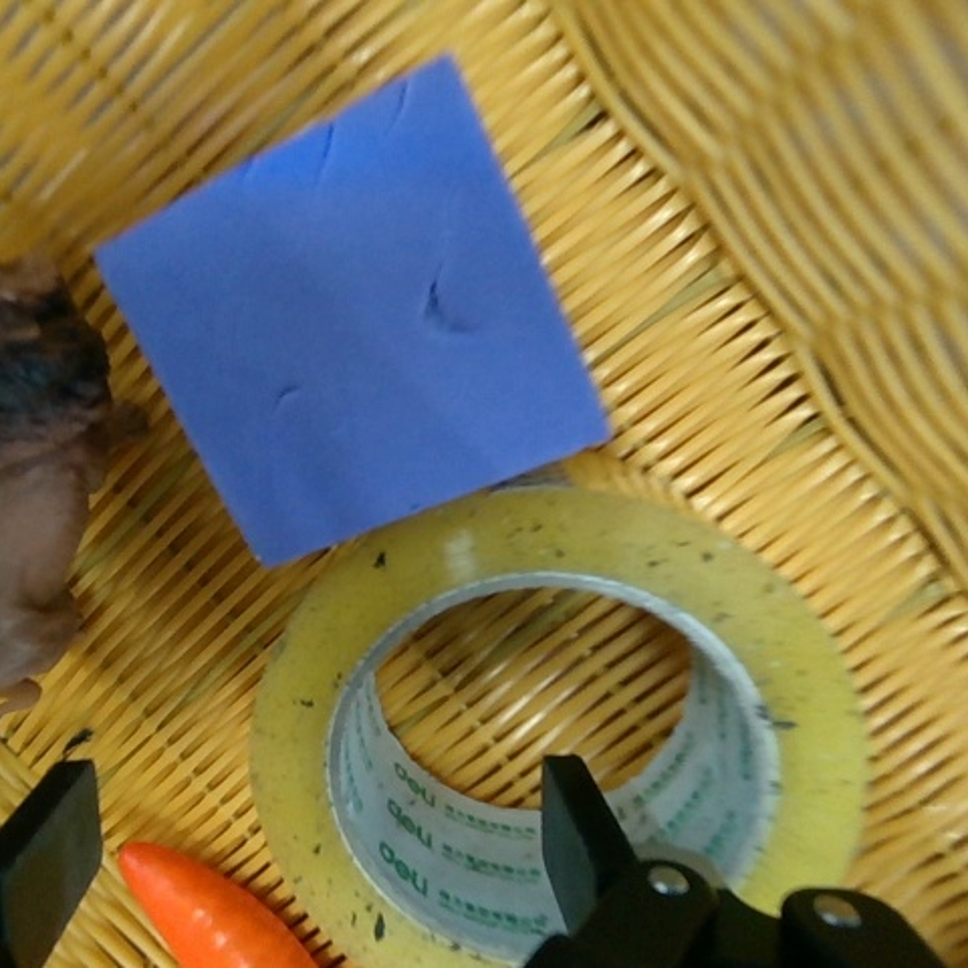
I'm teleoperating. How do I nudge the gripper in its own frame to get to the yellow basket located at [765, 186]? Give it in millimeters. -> Right by 81 millimetres, then up by 116 millimetres, then back by 12 millimetres
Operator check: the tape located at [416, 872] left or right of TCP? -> Right
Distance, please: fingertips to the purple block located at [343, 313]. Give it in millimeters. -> 100 millimetres
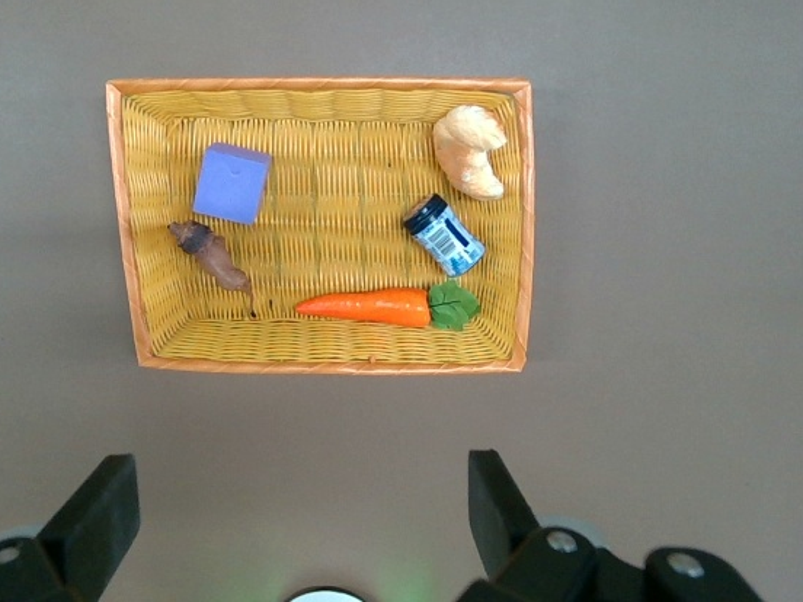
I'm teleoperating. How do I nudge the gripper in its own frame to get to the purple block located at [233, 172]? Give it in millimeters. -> Left by 88 millimetres, then up by 95 millimetres, then forward by 378 millimetres
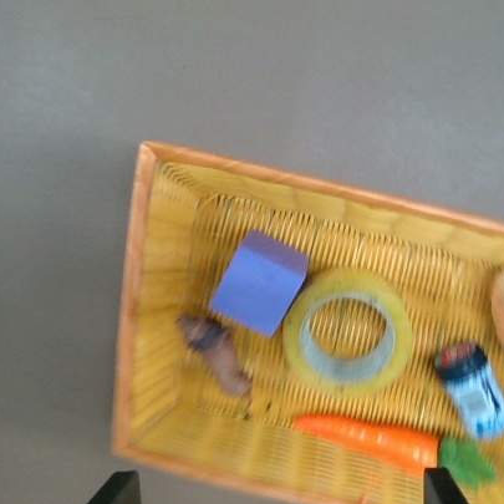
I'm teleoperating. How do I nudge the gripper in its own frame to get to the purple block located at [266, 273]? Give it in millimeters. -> Left by 26 millimetres, then up by 55 millimetres, then forward by 232 millimetres
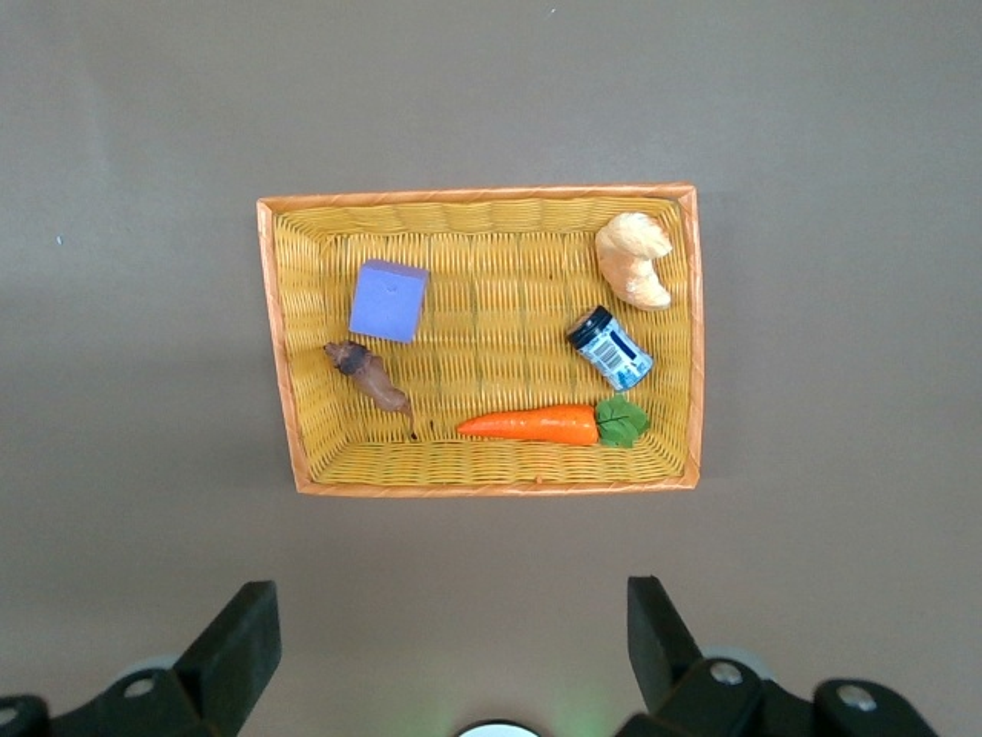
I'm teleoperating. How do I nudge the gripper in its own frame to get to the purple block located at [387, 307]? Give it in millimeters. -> Left by 83 millimetres, then up by 73 millimetres, then forward by 390 millimetres
